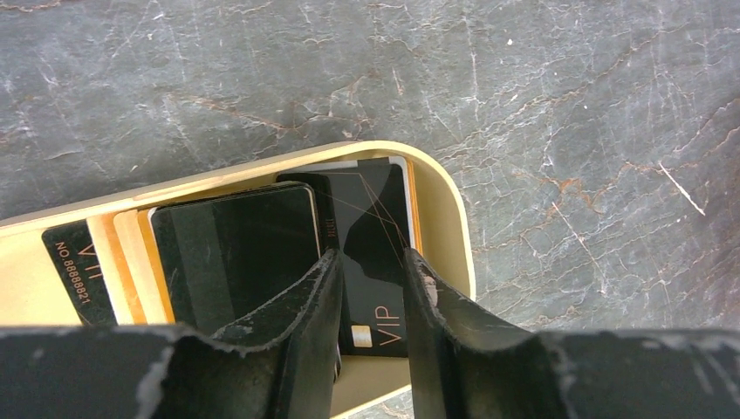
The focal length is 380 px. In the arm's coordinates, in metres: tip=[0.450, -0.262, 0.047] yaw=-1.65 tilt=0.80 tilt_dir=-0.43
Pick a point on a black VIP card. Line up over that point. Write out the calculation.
Black VIP card: at (68, 240)
Spot straight below the gripper: (369, 256)
Gap right in the image: about -0.106 m
Gap up in the image: about 0.012 m
Image right, in the arm's axes = (cos(yaw), sin(yaw)) = (cos(-1.65), sin(-1.65)) = (-0.079, -0.997)
Image up, in the arm's axes = (-sin(yaw), cos(yaw)) = (0.997, -0.079)
Move = gap right * image right + gap up * image up = -0.106 * (-0.079, -0.997) + 0.012 * (0.997, -0.079) = (0.020, 0.105) m
New position = tip + move = (0.450, -0.262) + (0.020, 0.105) = (0.470, -0.157) m
Distance to move = sqrt(0.020^2 + 0.105^2) = 0.107 m
Lined up already (within 0.02 m)? 0.107 >= 0.02, so no
